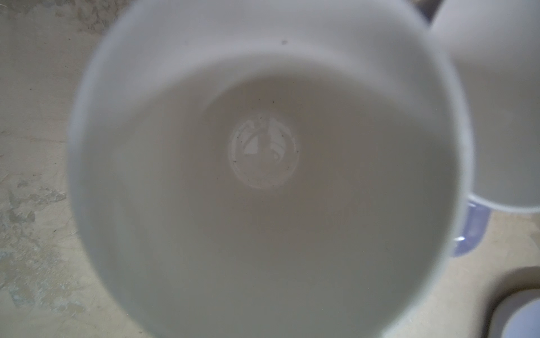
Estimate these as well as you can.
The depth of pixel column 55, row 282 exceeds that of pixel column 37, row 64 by 3 cm.
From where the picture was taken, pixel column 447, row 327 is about 17 cm away.
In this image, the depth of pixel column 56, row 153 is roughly 16 cm.
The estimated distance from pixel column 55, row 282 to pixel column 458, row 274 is 37 cm.
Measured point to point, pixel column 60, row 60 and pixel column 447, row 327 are 40 cm apart.
